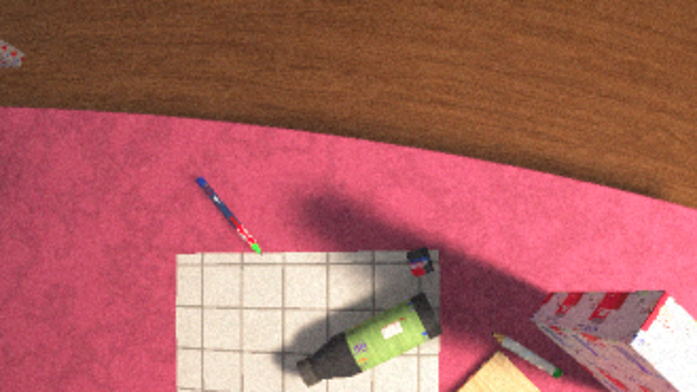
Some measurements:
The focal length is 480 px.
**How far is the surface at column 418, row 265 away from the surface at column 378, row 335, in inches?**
approx. 3.0 in

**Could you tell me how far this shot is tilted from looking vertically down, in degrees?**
approx. 14°

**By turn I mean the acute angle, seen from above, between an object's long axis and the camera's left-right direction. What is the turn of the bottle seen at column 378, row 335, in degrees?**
approx. 26°

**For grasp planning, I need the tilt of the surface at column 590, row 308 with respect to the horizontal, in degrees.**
approx. 90°

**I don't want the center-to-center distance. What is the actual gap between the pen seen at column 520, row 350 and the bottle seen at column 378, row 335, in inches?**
approx. 2.0 in

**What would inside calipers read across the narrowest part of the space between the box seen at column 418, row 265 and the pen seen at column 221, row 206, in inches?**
approx. 6.1 in

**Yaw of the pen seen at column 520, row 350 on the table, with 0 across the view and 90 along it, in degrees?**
approx. 31°

